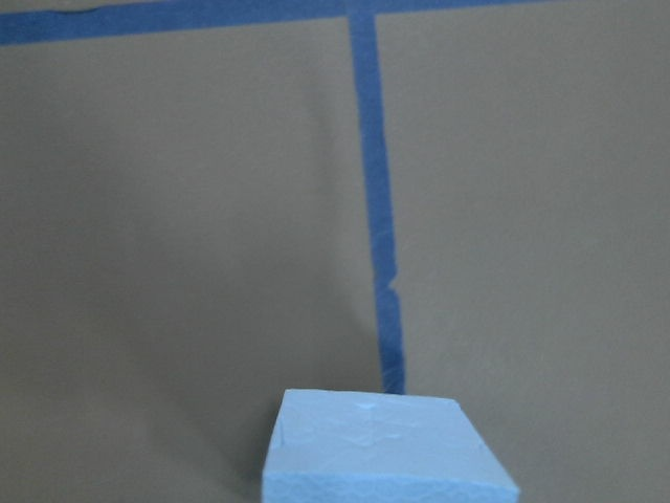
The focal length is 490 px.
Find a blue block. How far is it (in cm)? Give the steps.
Pixel: (342, 445)
Edge pixels: (269, 446), (486, 446)
Size in the image = 486 - 269 = 217 px
Actual size ≈ 6.1 cm
Distance = focal length · actual size / size in the image = 490 · 6.1 / 217 = 13.8 cm
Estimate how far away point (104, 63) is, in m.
0.17
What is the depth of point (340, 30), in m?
0.17
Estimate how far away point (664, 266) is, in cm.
20.5
